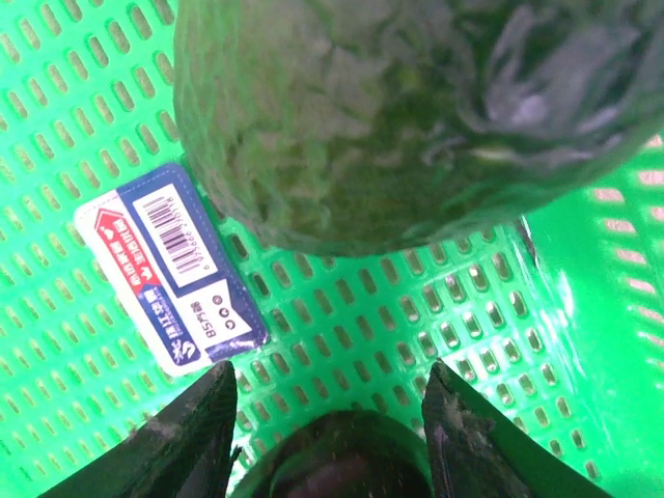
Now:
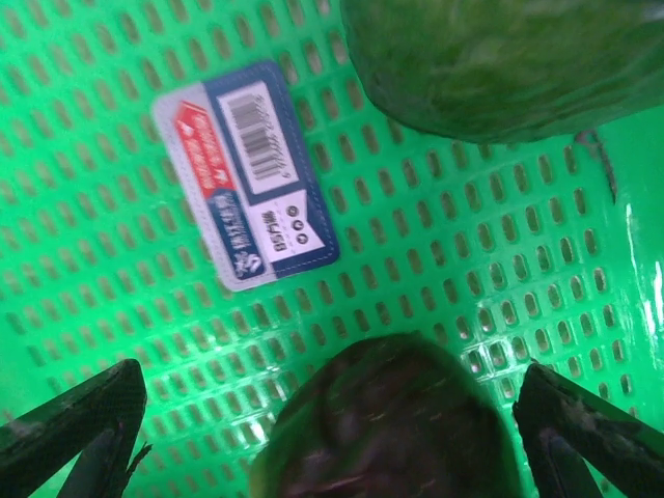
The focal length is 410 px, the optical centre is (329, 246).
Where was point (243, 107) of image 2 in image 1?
[157, 208]
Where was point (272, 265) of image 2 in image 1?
[206, 350]
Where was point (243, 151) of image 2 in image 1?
[163, 249]
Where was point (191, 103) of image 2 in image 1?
[108, 209]
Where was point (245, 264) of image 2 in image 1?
[181, 351]
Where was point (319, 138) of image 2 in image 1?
[233, 230]
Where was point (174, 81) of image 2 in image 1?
[91, 190]
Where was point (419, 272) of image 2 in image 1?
[349, 346]
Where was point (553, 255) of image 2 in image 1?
[480, 321]
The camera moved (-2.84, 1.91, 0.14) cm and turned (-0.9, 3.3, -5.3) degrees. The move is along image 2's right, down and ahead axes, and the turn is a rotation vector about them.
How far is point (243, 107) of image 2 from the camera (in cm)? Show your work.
Match in image 1: (157, 208)
Lens distortion: small
Without the rotation = (157, 208) rotated by (0.9, -3.3, 5.3) degrees = (133, 183)
Disparity in x = 133 − 243 = -110 px
Pixels from centre = 133 − 329 = -196 px
Depth = (focal length × move right − pixels from centre × move ahead) ÷ disparity = (410 × (-2.84) − (-196) × 0.14) ÷ (-110) = (-1164.4 − (-27.44)) ÷ (-110) = -1136.96 ÷ (-110) = 10.3 cm
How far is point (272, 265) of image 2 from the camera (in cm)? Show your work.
Match in image 1: (206, 350)
Lens distortion: small
Without the rotation = (206, 350) rotated by (0.9, -3.3, 5.3) degrees = (171, 332)
Disparity in x = 171 − 272 = -101 px
Pixels from centre = 171 − 329 = -158 px
Depth = (focal length × move right − pixels from centre × move ahead) ÷ disparity = (410 × (-2.84) − (-158) × 0.14) ÷ (-101) = (-1164.4 − (-22.12)) ÷ (-101) = -1142.28 ÷ (-101) = 11.3 cm
